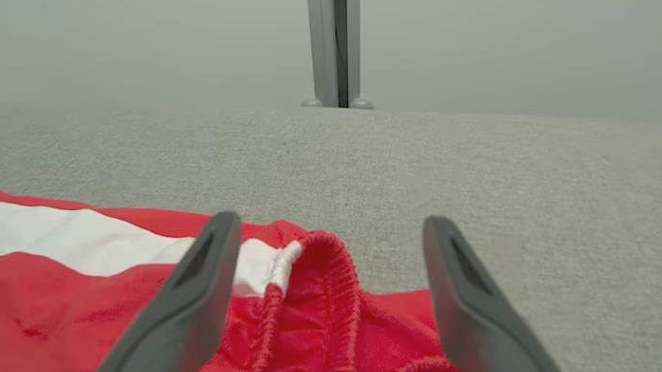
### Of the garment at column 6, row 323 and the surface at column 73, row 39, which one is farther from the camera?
surface at column 73, row 39

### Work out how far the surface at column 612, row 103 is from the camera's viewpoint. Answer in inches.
25.5

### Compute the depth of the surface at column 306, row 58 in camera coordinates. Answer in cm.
69.0

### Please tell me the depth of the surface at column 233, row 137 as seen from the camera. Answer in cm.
36.5

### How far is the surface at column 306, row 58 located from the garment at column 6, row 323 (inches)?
22.5

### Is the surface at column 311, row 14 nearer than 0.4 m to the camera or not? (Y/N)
N

